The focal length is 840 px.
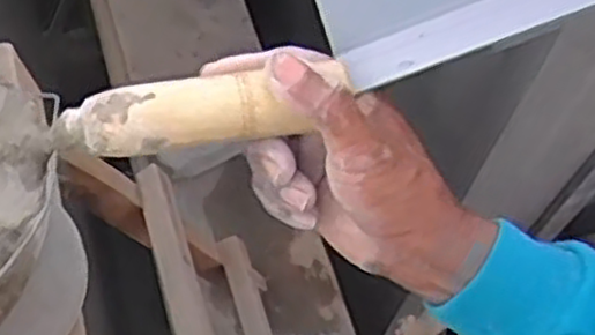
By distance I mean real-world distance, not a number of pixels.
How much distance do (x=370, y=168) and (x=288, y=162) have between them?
4.1 centimetres

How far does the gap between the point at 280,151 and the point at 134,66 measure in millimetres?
1649

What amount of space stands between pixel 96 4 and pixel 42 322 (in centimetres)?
149.9

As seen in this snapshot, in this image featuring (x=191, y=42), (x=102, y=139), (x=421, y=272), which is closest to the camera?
(x=102, y=139)

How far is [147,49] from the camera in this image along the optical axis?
204.5 centimetres

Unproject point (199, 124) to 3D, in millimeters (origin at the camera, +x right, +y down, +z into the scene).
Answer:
(-45, -20, 385)

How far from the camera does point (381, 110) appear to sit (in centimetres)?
41.3

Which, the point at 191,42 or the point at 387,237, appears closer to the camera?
the point at 387,237

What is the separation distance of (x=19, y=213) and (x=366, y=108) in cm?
17.6

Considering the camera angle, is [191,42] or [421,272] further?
[191,42]

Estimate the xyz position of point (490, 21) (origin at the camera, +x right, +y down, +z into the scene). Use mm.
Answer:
(91, -70, 419)

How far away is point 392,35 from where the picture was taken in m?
0.420

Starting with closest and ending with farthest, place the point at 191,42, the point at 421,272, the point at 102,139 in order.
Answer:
the point at 102,139 → the point at 421,272 → the point at 191,42

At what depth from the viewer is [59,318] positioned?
0.673m

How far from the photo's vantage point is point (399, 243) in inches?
16.18

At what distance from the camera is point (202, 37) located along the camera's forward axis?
2.102 meters

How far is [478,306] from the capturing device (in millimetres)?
425

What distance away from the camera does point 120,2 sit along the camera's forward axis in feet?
6.638

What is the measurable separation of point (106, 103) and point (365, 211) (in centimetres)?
12.9

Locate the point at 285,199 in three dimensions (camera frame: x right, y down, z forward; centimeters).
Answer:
(-0.6, 1.5, 41.4)

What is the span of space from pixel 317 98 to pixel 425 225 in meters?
0.079

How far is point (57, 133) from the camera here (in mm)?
379

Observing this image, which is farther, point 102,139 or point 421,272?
point 421,272
